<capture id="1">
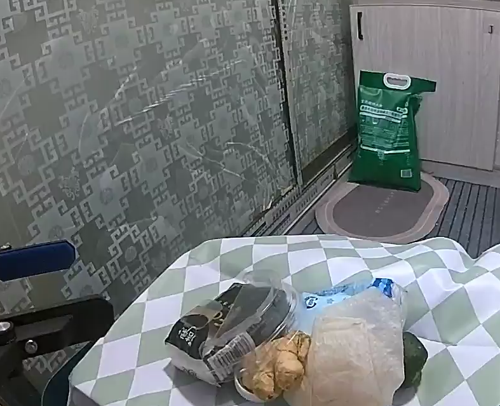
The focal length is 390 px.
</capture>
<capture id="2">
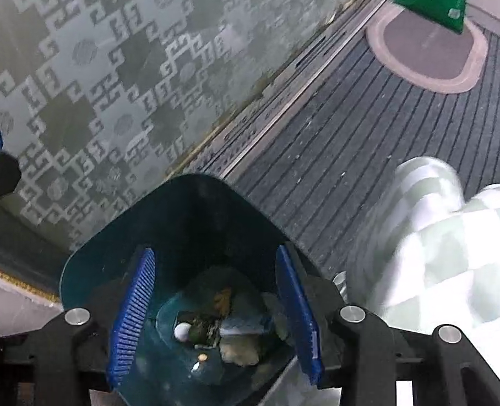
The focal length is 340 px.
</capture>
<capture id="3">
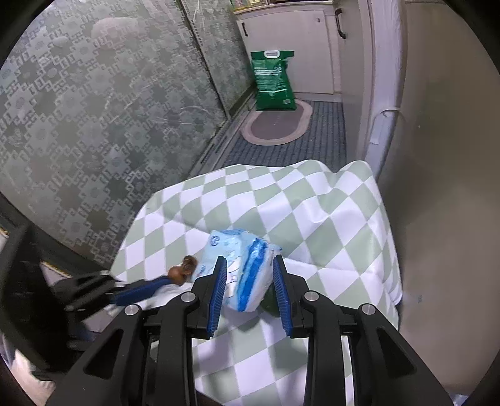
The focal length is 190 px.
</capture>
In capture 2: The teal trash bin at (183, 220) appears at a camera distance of 17 inches.
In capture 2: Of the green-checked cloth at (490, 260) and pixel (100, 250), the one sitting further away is pixel (100, 250).
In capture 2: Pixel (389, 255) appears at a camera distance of 7 inches.
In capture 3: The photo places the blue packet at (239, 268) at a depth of 5 inches.
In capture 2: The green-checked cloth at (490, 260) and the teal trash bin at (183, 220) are 14 inches apart.
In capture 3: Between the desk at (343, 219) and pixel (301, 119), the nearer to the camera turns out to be the desk at (343, 219).
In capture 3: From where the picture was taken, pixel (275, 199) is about 7 inches away.
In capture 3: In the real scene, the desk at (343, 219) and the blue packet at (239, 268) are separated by 4 inches, point to point.
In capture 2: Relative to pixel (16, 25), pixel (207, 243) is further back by 12 inches.
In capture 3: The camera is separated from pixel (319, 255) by 6 inches.
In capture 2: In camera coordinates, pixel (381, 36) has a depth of 34 inches.
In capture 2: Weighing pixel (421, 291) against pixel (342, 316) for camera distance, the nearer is pixel (342, 316).
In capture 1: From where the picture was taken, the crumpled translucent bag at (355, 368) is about 7 inches away.
